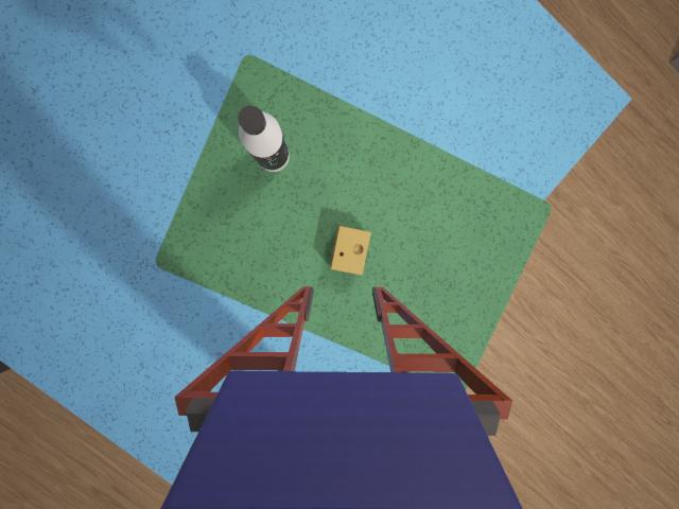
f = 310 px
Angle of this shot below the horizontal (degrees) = 85°
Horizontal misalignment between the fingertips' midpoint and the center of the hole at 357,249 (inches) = 1.9 inches
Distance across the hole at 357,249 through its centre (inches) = 0.7 inches
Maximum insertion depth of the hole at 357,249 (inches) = 0.3 inches
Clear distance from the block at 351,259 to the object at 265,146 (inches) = 5.4 inches
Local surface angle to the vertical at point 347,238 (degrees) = 90°
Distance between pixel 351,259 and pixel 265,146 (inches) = 8.3 inches
